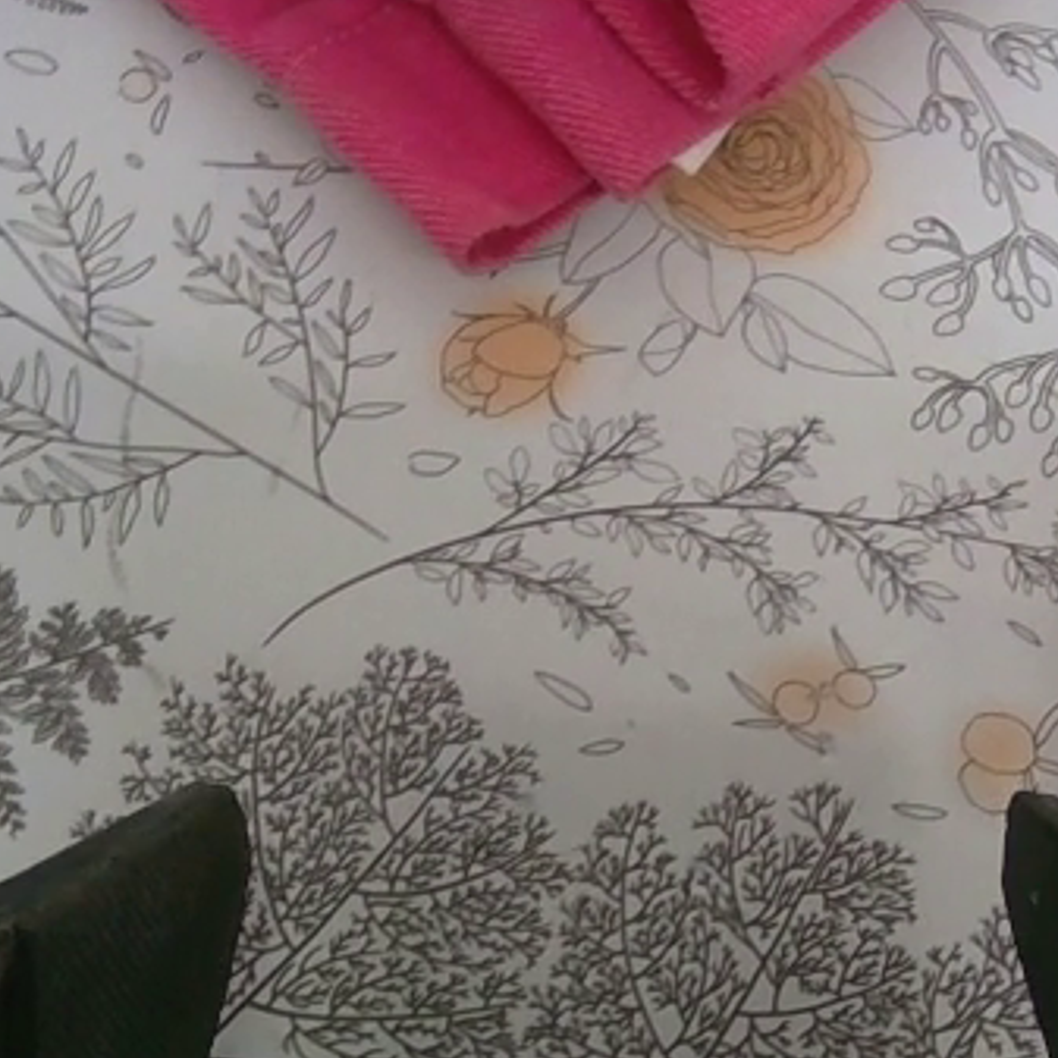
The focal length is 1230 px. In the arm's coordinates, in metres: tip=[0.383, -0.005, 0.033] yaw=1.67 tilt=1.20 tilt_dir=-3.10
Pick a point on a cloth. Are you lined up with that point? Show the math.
Cloth: pixel (519, 67)
Going straight down, the gripper lands at: (602, 842)
Offset right in the picture: about -0.015 m
Offset up in the picture: about 0.104 m
Picture right, in the arm's axes = (cos(yaw), sin(yaw)) = (cos(1.67), sin(1.67)) = (-0.099, 0.995)
Picture up, in the arm's axes = (-sin(yaw), cos(yaw)) = (-0.995, -0.099)
Move = offset right * picture right + offset up * picture up = -0.015 * (-0.099, 0.995) + 0.104 * (-0.995, -0.099) = (-0.102, -0.025) m
Goal = tip + move = (0.383, -0.005) + (-0.102, -0.025) = (0.281, -0.030) m
Distance to move = sqrt((-0.102)^2 + (-0.025)^2) = 0.105 m
Lined up (within 0.02 m)? 0.105 >= 0.02, so no
